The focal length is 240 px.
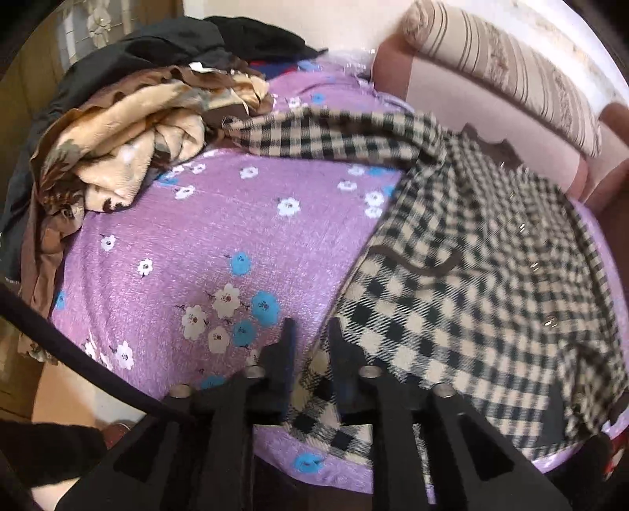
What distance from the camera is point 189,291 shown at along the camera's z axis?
18.3 centimetres

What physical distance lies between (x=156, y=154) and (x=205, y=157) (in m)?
0.074

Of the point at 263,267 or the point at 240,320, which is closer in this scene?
the point at 240,320

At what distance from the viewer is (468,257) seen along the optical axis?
8.86 inches

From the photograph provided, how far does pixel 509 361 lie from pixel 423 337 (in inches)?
4.20

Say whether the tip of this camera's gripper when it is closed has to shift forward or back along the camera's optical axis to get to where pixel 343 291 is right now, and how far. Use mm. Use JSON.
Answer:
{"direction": "forward", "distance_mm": 61}

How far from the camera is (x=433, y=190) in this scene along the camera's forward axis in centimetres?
27.8

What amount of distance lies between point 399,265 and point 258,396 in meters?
0.167

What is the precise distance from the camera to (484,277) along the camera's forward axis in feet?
0.692

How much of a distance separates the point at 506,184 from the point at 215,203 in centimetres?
49.3

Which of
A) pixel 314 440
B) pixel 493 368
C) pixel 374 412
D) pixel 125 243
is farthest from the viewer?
pixel 125 243

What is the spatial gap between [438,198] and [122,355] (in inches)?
15.18

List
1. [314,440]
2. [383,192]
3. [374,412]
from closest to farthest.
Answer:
[374,412], [314,440], [383,192]

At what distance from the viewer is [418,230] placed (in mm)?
235

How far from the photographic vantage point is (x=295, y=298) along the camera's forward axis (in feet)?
0.614

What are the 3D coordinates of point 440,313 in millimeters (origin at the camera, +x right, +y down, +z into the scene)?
(105, 42, 178)

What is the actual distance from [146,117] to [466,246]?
40.1 centimetres

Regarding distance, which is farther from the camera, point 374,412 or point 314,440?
point 314,440

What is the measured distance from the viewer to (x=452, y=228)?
24.6cm

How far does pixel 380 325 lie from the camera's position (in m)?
0.165

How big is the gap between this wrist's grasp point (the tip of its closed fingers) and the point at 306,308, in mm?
53

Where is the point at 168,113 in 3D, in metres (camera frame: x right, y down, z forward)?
(-0.182, -0.187, 0.221)

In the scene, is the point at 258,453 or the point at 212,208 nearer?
the point at 258,453

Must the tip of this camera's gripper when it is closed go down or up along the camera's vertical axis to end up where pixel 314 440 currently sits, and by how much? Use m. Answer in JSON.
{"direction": "down", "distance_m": 0.081}

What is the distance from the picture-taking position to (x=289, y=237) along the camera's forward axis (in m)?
0.221

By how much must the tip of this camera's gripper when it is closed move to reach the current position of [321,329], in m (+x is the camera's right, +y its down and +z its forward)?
(0.007, 0.015, 0.045)

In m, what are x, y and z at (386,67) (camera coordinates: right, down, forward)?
(0.196, -0.522, 0.469)
